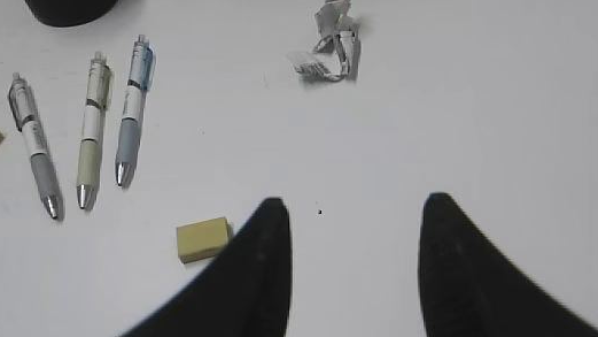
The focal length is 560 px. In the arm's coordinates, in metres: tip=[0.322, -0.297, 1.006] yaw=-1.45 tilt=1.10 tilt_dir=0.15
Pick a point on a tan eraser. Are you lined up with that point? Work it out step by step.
Tan eraser: pixel (202, 239)
Spot straight below the gripper: below the picture
Error right in the picture ≈ -0.107 m
Error up in the picture ≈ 0.111 m
Picture right, in the arm's axes = (cos(yaw), sin(yaw)) = (cos(-1.45), sin(-1.45)) = (0.121, -0.993)
Picture up, in the arm's axes = (-sin(yaw), cos(yaw)) = (0.993, 0.121)
Move = error right · picture right + error up · picture up = -0.107 · (0.121, -0.993) + 0.111 · (0.993, 0.121) = (0.097, 0.120) m
Goal = tip + move = (0.322, -0.297) + (0.097, 0.120) = (0.419, -0.177) m
Length of the move = √(0.097² + 0.120²) = 0.154 m
Lined up (within 0.02 m)? 0.154 ≥ 0.02, so no
